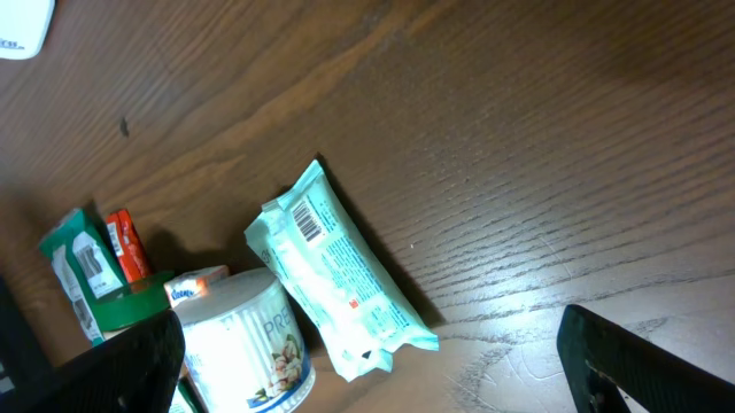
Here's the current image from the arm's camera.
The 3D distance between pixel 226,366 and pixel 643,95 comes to twenty-six centimetres.
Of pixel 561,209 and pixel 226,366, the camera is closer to pixel 561,209.
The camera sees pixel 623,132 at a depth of sixteen centimetres.
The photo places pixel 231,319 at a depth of twenty-two centimetres.
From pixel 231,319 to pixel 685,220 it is twenty-four centimetres.
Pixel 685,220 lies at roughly sixteen centimetres from the camera.
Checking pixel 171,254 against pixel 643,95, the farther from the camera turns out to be pixel 171,254.
